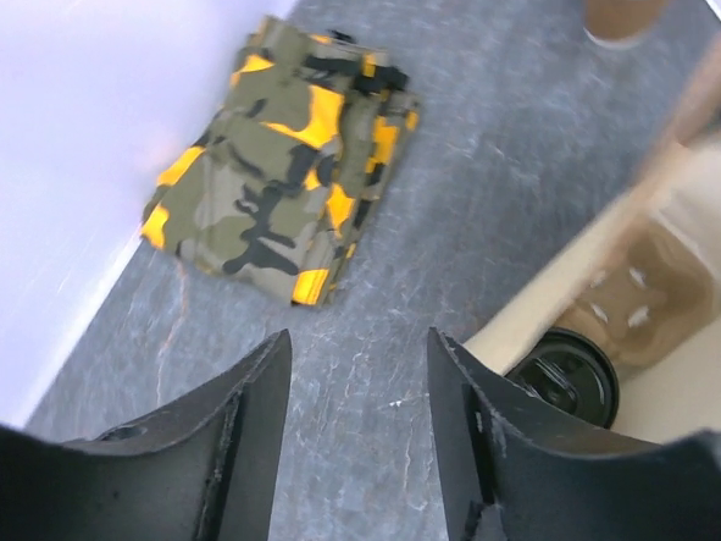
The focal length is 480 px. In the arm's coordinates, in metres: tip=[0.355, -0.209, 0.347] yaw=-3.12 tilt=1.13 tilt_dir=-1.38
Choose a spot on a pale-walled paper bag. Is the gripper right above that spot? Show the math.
Pale-walled paper bag: at (650, 282)
Spot straight below the gripper: (478, 372)
Error right in the image ~ 0.147 m
Error up in the image ~ 0.068 m
Image right, in the arm's axes = (cos(yaw), sin(yaw)) = (cos(-3.12), sin(-3.12)) = (-1.000, -0.022)
Image up, in the arm's axes = (-sin(yaw), cos(yaw)) = (0.022, -1.000)
Move = error right * image right + error up * image up = 0.147 * (-1.000, -0.022) + 0.068 * (0.022, -1.000) = (-0.146, -0.071) m
New position = tip + move = (0.355, -0.209) + (-0.146, -0.071) = (0.209, -0.280) m
Length of the move = sqrt((-0.146)**2 + (-0.071)**2) = 0.162 m
Lined up (within 0.02 m)? 0.162 >= 0.02, so no
